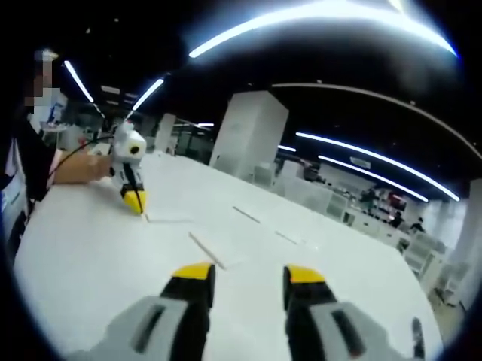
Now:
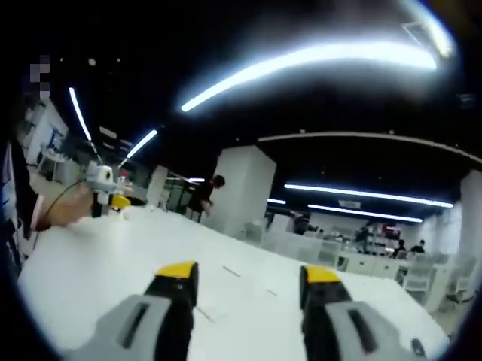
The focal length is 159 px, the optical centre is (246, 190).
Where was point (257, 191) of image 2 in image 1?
[268, 137]
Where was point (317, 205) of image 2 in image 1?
[327, 158]
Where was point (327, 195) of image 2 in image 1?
[338, 149]
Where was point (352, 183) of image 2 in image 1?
[364, 141]
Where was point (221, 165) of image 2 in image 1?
[232, 110]
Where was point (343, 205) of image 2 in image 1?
[353, 162]
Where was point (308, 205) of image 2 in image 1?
[318, 156]
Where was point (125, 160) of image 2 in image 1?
[131, 113]
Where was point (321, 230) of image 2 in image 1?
[329, 183]
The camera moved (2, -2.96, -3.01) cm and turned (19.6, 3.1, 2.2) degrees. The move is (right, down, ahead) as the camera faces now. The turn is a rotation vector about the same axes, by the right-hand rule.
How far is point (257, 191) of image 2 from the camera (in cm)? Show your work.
Same point in image 1: (268, 137)
Lens distortion: small
Without the rotation = (268, 137) rotated by (-19.6, -3.1, -2.2) degrees = (257, 193)
Disparity in y = 193 − 191 = 2 px, too small to triangulate
Estimated depth ≈ 362.9 cm
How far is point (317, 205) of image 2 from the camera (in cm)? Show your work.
Same point in image 1: (327, 158)
Lens distortion: too large to triangulate
Estimated depth ≈ 455.9 cm
